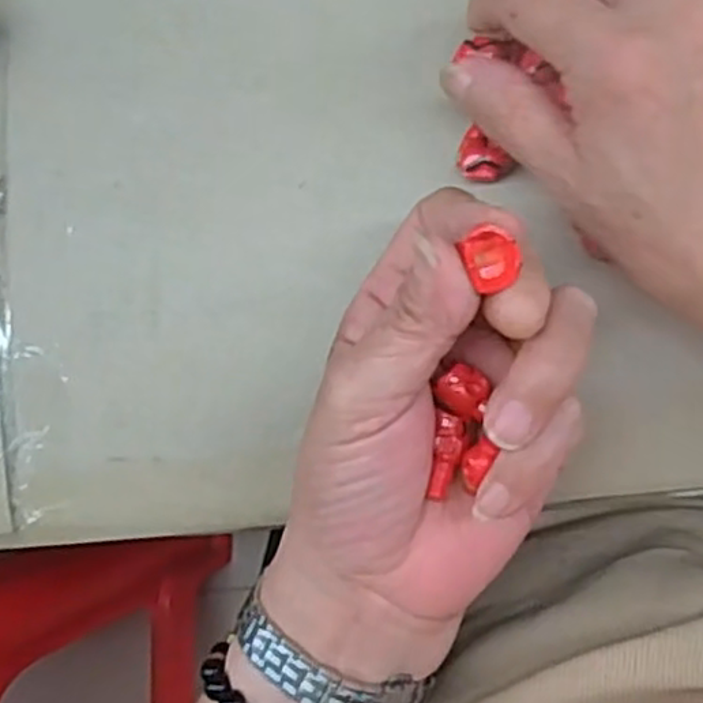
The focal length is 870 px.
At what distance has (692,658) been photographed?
0.903ft

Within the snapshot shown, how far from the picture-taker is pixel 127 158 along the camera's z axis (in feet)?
1.040

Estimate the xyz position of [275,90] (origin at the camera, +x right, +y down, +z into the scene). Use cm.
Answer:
(-2.7, -9.3, 30.6)

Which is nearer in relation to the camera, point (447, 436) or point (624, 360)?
point (447, 436)

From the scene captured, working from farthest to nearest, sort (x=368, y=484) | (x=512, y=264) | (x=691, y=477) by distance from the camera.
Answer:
(x=691, y=477) > (x=368, y=484) > (x=512, y=264)

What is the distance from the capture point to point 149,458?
31.9 cm

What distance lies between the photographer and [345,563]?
0.255m

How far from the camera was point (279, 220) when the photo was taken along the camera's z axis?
0.303 m

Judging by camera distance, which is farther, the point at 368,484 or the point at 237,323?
the point at 237,323

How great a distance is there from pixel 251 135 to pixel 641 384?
0.160 meters

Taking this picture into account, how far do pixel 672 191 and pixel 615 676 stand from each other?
0.152m

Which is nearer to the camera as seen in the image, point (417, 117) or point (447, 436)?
point (447, 436)

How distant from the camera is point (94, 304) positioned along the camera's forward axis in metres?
0.317

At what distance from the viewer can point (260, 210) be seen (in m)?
0.305

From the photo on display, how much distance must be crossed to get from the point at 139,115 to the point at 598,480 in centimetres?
20.6

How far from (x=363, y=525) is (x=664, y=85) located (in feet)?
0.468

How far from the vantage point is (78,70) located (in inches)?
12.69

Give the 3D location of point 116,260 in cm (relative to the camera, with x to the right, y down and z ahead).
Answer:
(-8.3, -3.3, 31.6)

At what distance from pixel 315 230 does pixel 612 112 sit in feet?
0.376

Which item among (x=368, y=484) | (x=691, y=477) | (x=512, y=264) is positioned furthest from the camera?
(x=691, y=477)

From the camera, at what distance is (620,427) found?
288 millimetres

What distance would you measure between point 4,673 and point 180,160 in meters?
0.553

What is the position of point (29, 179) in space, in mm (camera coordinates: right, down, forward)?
(-119, -64, 328)
